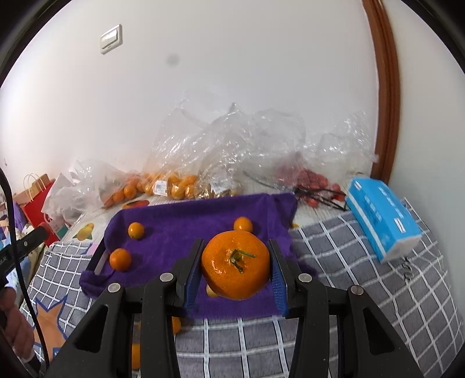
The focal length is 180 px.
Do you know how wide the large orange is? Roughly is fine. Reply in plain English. The physical width of the large orange comes out to 4 centimetres.
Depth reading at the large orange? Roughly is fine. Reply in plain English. Relative to the camera, the large orange sits at a depth of 9 centimetres.
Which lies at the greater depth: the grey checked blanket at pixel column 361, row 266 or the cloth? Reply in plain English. Measured from the camera, the farther of the grey checked blanket and the cloth is the cloth.
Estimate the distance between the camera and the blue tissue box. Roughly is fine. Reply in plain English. Relative to the camera, the blue tissue box sits at a depth of 20 centimetres.
